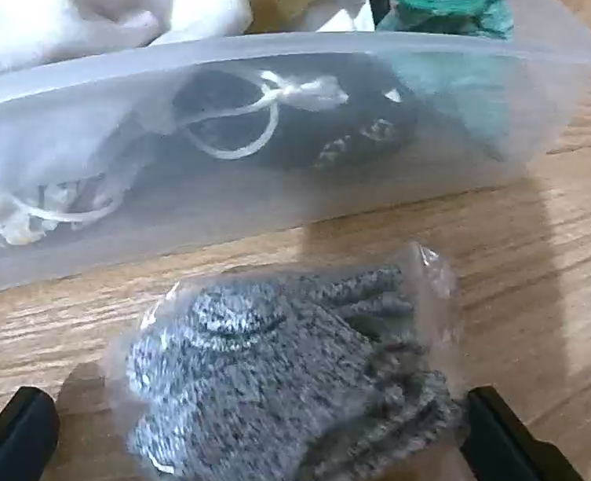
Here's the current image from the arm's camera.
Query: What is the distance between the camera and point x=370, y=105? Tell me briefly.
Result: Point x=370, y=105 appears at a camera distance of 4.6 inches.
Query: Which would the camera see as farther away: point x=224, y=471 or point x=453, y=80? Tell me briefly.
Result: Between point x=453, y=80 and point x=224, y=471, the one that lies farther from the camera is point x=453, y=80.
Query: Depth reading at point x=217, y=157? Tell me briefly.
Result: From the viewpoint of this photo, point x=217, y=157 is 4.4 inches away.
